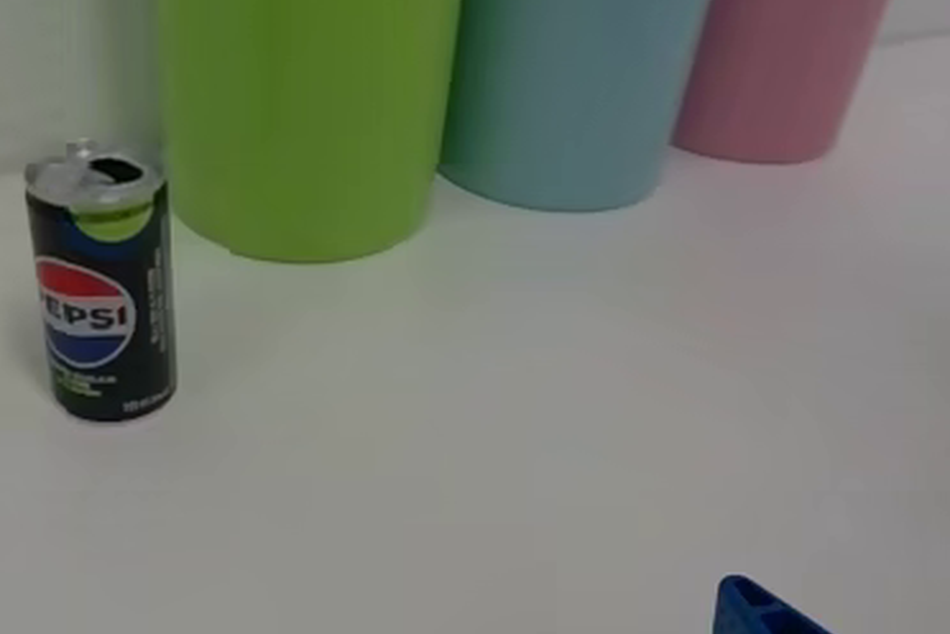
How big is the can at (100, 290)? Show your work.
True size ≈ 10.8 cm
Endpoints: (94, 143), (107, 419)
Size in pixels = √((107 − 94)² + (419 − 143)²) = 276 px
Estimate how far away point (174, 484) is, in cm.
37.3
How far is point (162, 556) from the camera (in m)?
0.343
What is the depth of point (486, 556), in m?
0.348
